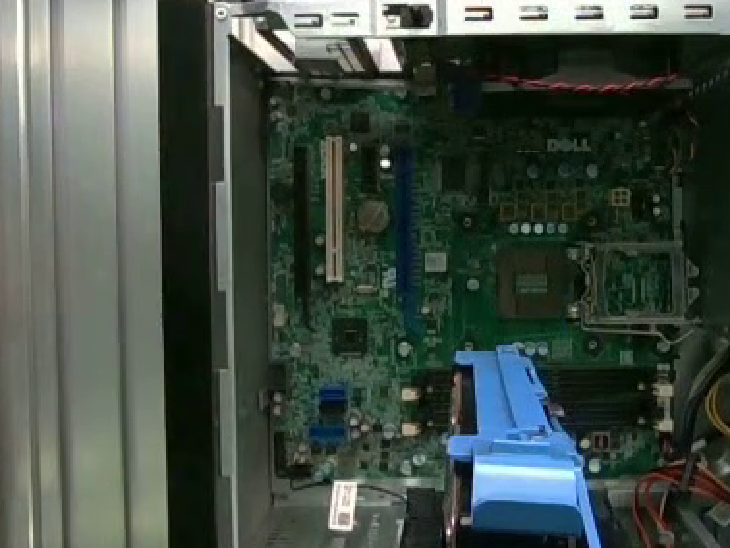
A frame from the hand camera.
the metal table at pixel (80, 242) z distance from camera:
50.6 centimeters
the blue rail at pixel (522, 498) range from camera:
12.3 centimeters
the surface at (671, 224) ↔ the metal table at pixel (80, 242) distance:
36.7 centimeters
